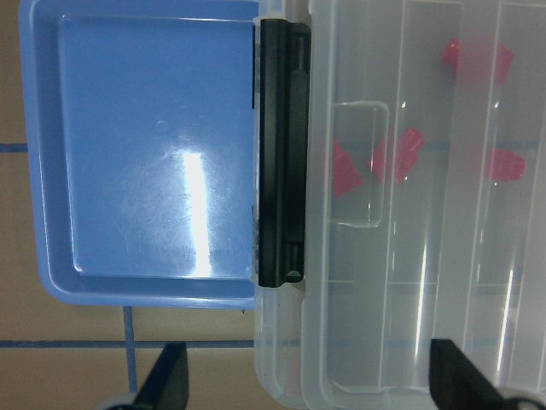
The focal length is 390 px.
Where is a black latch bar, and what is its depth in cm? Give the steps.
Position in the image: (282, 155)
Endpoints: (282, 284), (283, 19)
Span in the image = √((283 - 282)² + (284 - 19)²) = 265 px
Physical span ≈ 18.0 cm
Distance = focal length × physical span / span in the image = 390 × 18.0 / 265 = 26.5 cm
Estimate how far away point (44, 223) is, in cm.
42.1
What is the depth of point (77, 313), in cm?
47.1
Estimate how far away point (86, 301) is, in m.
0.446
